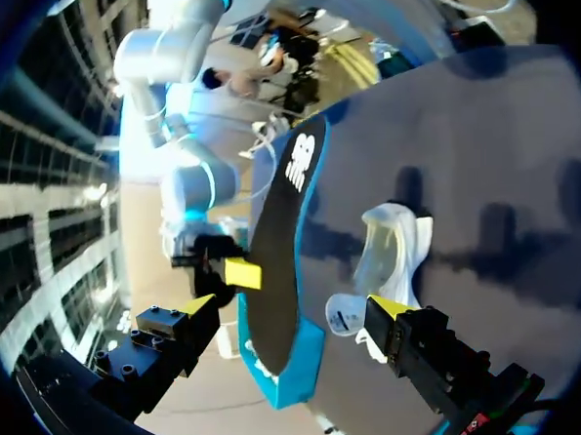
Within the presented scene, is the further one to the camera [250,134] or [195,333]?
[250,134]

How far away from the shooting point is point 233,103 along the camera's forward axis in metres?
1.91

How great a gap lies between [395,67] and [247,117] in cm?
164.5

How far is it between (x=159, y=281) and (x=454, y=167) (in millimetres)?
2799

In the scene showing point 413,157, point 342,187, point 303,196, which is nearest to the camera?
point 303,196

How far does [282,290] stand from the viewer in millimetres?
160

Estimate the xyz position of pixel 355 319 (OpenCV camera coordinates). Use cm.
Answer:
(9.8, 15.3, 27.2)

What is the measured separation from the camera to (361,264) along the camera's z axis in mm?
310

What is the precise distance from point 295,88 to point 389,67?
1.28 meters

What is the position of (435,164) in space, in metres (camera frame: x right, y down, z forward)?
(0.248, -0.093, 0.285)

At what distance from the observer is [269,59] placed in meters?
1.68

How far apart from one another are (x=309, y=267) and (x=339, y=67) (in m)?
1.94

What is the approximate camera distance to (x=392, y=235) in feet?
1.03

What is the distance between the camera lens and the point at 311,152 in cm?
17.2

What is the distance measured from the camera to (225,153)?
210.0 centimetres

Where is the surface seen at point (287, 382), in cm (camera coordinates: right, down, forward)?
(-1.0, 46.3, 44.3)

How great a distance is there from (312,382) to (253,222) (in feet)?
2.50

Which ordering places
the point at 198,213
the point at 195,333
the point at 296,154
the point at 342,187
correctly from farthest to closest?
the point at 342,187 → the point at 198,213 → the point at 296,154 → the point at 195,333

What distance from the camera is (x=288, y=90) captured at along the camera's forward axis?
6.199 feet

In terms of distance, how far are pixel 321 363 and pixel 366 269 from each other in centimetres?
39.2

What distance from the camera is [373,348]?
296mm

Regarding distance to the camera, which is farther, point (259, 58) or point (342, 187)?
point (259, 58)

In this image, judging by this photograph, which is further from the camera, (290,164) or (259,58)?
(259,58)
